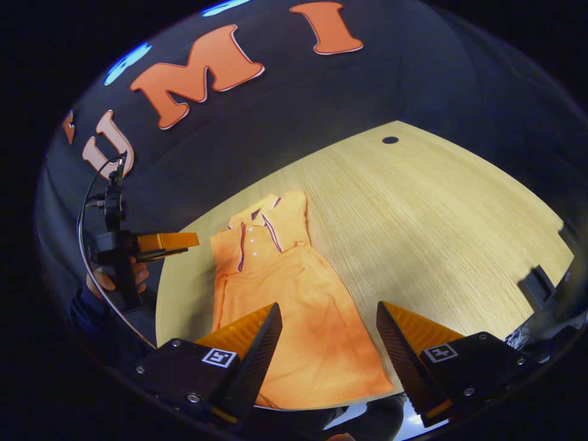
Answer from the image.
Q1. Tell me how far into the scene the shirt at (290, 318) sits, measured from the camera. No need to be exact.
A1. 27 cm

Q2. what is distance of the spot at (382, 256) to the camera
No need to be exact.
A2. 28 cm

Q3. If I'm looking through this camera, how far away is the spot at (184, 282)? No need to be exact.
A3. 50 cm

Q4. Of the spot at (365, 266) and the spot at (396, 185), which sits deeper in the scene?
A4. The spot at (396, 185)

